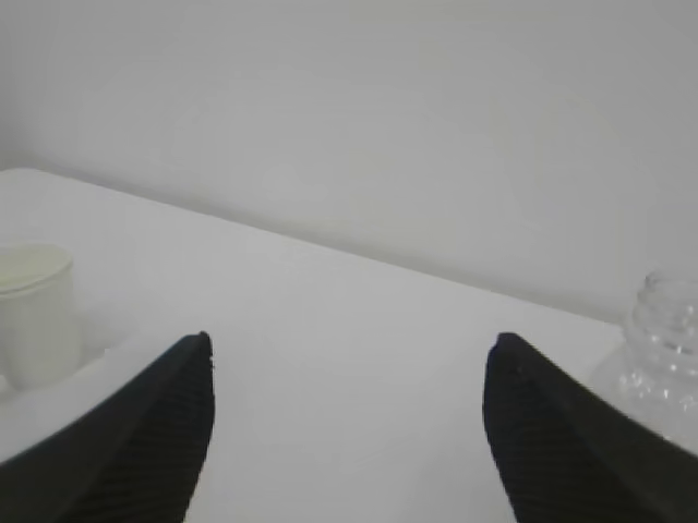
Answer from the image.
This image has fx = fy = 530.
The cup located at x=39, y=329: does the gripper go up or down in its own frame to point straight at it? down
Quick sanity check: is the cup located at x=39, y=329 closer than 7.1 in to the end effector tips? no
